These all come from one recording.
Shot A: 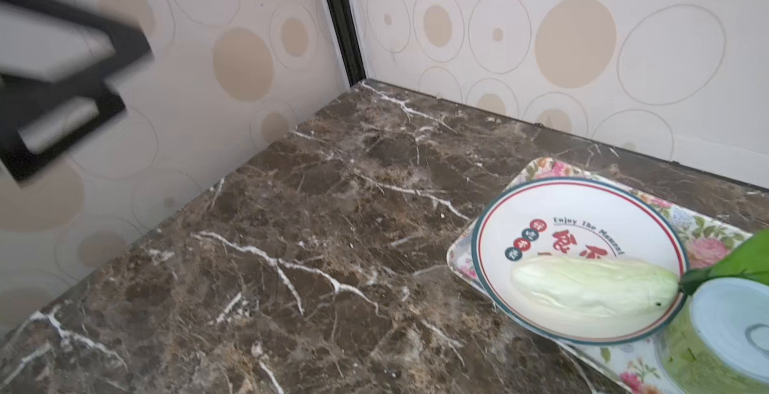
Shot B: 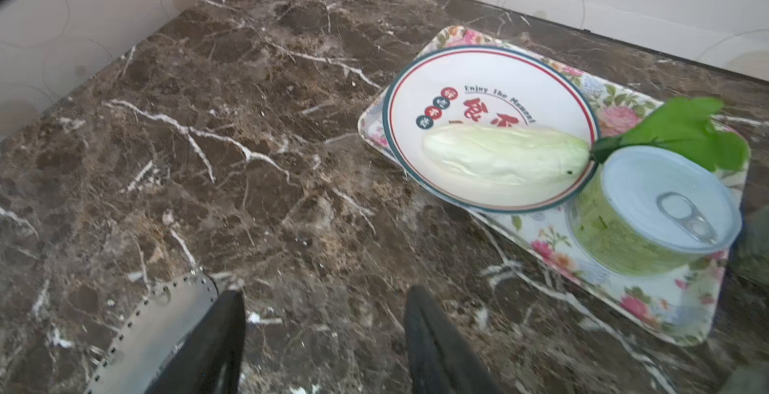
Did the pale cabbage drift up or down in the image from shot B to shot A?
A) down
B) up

A) down

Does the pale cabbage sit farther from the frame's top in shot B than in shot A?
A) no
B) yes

A) no

